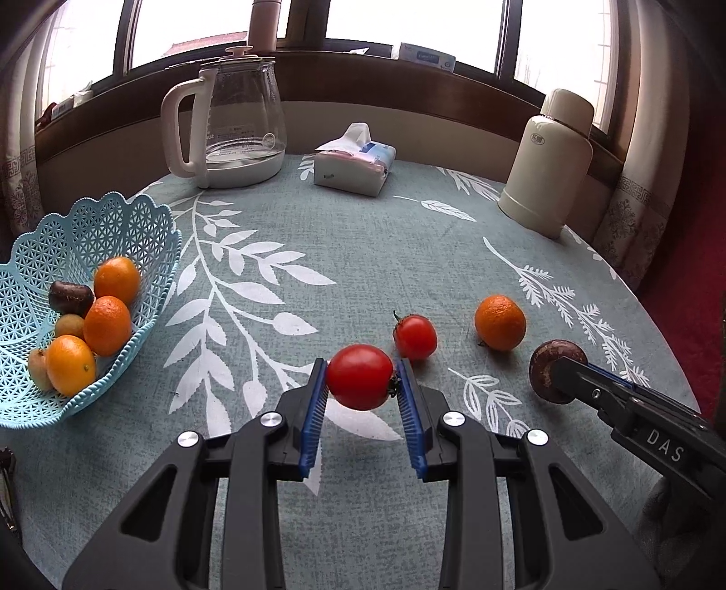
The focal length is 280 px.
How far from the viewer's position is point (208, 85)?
23.3 centimetres

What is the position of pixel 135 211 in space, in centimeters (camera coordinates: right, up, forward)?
(-19.4, 7.4, 17.3)

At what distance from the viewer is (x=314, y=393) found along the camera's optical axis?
0.097m

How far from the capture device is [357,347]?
0.388ft

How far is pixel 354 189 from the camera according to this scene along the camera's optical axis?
34.9 centimetres

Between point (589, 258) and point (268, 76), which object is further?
point (589, 258)

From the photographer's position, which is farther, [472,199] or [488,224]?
[472,199]

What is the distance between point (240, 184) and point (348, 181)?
15.0cm

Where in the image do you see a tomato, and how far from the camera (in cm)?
(359,376), 10.8 cm

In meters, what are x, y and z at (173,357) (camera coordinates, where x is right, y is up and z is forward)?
(-0.117, -0.038, 0.144)

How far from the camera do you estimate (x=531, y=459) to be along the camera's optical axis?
0.056 meters

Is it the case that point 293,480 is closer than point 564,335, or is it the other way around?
point 293,480

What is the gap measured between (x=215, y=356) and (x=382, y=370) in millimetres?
105

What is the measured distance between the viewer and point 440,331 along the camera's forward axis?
19.4 cm

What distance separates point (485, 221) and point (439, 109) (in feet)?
1.133

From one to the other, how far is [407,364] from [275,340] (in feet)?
0.294

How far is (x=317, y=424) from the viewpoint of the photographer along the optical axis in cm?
8.7

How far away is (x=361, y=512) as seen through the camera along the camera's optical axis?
3.93 inches
